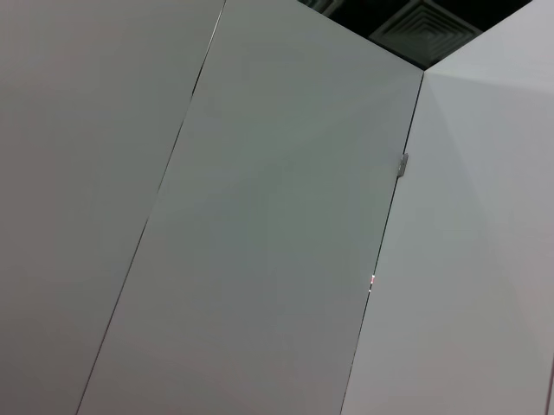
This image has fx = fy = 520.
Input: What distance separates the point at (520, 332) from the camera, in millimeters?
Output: 609mm
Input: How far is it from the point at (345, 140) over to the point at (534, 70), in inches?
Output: 12.2in
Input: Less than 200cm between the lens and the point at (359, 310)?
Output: yes
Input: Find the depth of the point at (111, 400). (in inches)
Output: 28.0in
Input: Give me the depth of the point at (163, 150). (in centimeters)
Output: 79.3cm
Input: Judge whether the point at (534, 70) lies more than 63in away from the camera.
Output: no
